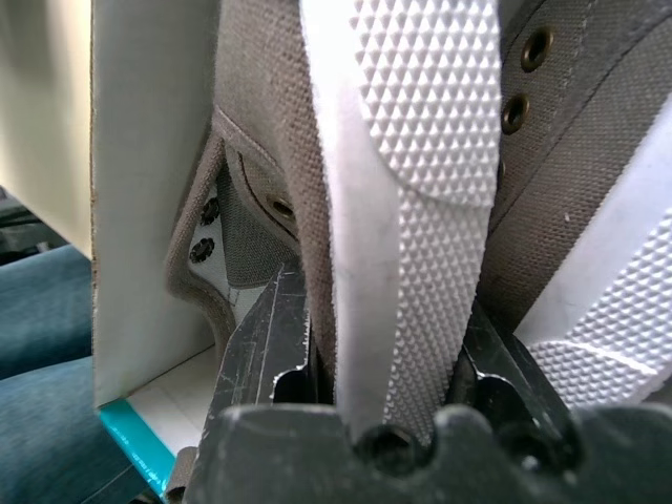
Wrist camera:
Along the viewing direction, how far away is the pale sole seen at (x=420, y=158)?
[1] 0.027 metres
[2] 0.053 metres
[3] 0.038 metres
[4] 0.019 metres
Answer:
2
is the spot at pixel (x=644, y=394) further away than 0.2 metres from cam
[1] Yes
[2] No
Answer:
2
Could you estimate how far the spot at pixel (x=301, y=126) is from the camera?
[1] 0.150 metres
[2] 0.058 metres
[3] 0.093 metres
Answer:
2
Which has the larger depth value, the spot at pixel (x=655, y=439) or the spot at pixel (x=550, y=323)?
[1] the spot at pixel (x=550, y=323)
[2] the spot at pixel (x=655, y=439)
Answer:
1
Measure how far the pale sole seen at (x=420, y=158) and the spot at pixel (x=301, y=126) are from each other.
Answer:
0.017 metres
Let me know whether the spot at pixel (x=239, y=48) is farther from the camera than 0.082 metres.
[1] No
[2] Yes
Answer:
1
